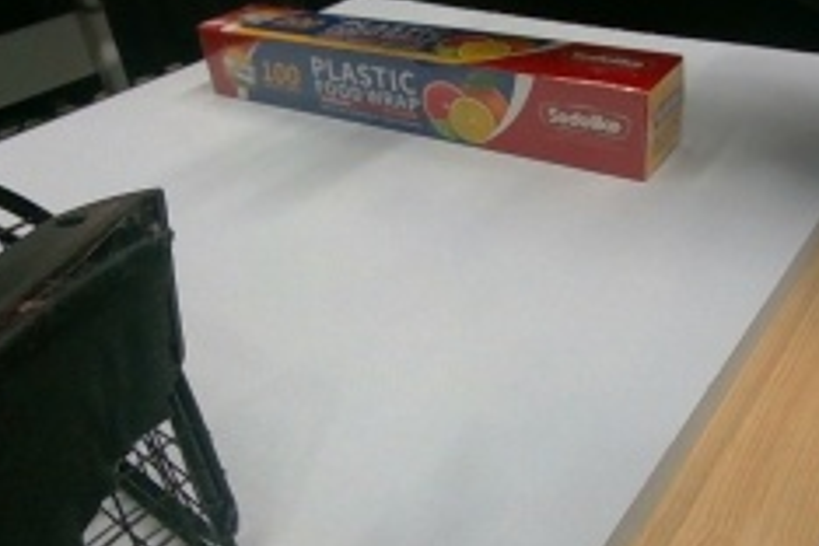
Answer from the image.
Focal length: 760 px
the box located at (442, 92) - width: 6.4 cm
